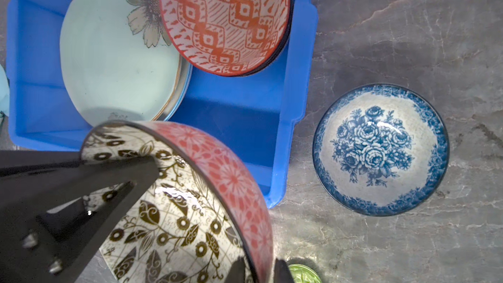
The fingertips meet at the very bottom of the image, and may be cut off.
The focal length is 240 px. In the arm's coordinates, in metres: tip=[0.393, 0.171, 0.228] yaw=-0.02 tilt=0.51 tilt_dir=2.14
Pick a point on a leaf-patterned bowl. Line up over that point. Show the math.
Leaf-patterned bowl: at (198, 223)
Where the gripper would land: (255, 274)
Error right in the image ≈ -0.057 m
Error up in the image ≈ -0.006 m, after correcting for the viewing angle (in raw pixels, the point is above the landing spot)
Image right, in the arm's axes = (cos(yaw), sin(yaw)) = (cos(-0.02), sin(-0.02)) = (1.000, -0.020)
Image up, in the arm's axes = (-sin(yaw), cos(yaw)) = (0.020, 1.000)
Move = error right * image right + error up * image up = -0.057 * (1.000, -0.020) + (-0.006) * (0.020, 1.000) = (-0.057, -0.005) m
New position = tip + move = (0.393, 0.171) + (-0.057, -0.005) = (0.336, 0.166) m
Length of the move = sqrt((-0.057)^2 + (-0.005)^2) = 0.057 m
Already lined up (within 0.02 m)? 0.057 >= 0.02, so no
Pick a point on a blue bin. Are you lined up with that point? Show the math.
Blue bin: at (248, 110)
Where the gripper would land: (255, 274)
Error right in the image ≈ -0.073 m
Error up in the image ≈ 0.073 m
Image right, in the arm's axes = (cos(yaw), sin(yaw)) = (cos(-0.02), sin(-0.02)) = (1.000, -0.020)
Image up, in the arm's axes = (-sin(yaw), cos(yaw)) = (0.020, 1.000)
Move = error right * image right + error up * image up = -0.073 * (1.000, -0.020) + 0.073 * (0.020, 1.000) = (-0.072, 0.074) m
New position = tip + move = (0.393, 0.171) + (-0.072, 0.074) = (0.321, 0.245) m
Length of the move = sqrt((-0.072)^2 + 0.074^2) = 0.103 m
Lined up (within 0.02 m)? 0.103 >= 0.02, so no
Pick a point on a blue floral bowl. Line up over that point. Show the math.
Blue floral bowl: at (381, 141)
Where the gripper would land: (255, 274)
Error right in the image ≈ 0.082 m
Error up in the image ≈ 0.039 m
Image right, in the arm's axes = (cos(yaw), sin(yaw)) = (cos(-0.02), sin(-0.02)) = (1.000, -0.020)
Image up, in the arm's axes = (-sin(yaw), cos(yaw)) = (0.020, 1.000)
Move = error right * image right + error up * image up = 0.082 * (1.000, -0.020) + 0.039 * (0.020, 1.000) = (0.083, 0.037) m
New position = tip + move = (0.393, 0.171) + (0.083, 0.037) = (0.476, 0.208) m
Length of the move = sqrt(0.083^2 + 0.037^2) = 0.091 m
Already lined up (within 0.02 m)? 0.091 >= 0.02, so no
